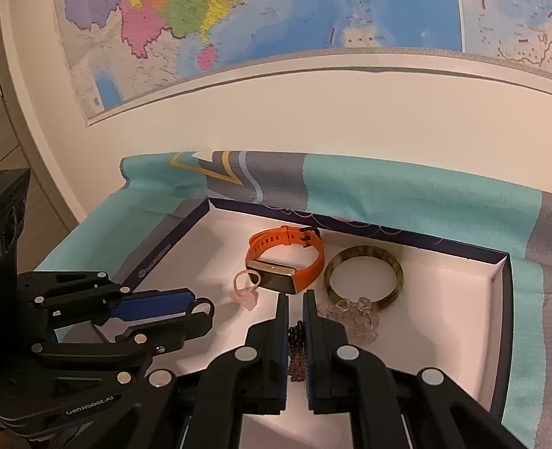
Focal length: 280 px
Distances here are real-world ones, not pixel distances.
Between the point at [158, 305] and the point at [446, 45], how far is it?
29.8cm.
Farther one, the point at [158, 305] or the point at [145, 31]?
The point at [145, 31].
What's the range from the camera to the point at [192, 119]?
36.7cm.
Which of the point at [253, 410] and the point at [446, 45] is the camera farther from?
The point at [446, 45].
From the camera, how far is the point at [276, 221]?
26.3cm.
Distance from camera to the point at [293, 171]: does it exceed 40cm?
Nope.
